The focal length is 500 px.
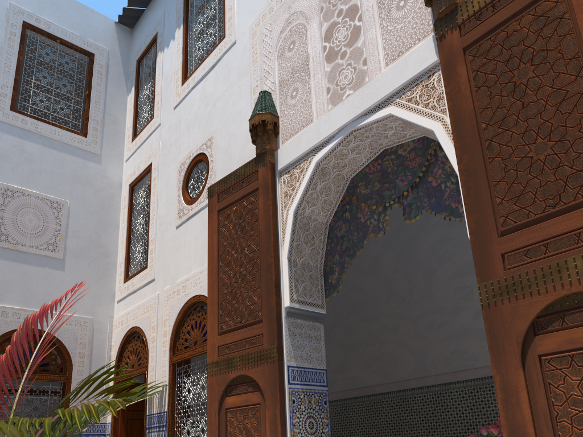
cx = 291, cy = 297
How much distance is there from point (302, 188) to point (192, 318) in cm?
124

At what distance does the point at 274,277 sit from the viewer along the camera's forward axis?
2578 millimetres

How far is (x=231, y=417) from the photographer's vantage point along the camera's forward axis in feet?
8.65

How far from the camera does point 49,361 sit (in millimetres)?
3931

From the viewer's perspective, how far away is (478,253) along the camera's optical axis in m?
1.71

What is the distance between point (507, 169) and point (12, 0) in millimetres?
4850

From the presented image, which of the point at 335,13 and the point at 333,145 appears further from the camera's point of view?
the point at 335,13

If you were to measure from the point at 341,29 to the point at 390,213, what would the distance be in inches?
109

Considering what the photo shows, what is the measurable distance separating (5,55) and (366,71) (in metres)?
3.58

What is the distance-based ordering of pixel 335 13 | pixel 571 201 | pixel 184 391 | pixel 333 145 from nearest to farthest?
pixel 571 201
pixel 333 145
pixel 335 13
pixel 184 391

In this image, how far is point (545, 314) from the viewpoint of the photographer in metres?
1.53

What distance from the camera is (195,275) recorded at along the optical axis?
11.0 feet

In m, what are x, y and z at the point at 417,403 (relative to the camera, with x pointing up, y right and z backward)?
(-0.97, 1.15, -4.57)

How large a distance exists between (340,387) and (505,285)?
3.83m

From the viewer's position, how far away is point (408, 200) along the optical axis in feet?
7.97

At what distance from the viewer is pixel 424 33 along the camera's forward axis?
7.05 feet

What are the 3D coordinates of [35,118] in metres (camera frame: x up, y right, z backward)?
(1.57, -2.24, -4.36)

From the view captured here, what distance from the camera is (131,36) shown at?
5.28m

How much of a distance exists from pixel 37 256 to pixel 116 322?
32.4 inches

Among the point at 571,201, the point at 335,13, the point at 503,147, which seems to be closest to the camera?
the point at 571,201

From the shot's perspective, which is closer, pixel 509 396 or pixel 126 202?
pixel 509 396

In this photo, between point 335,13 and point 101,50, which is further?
point 101,50

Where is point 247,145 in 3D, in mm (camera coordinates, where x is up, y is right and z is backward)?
(953, -277, -3129)
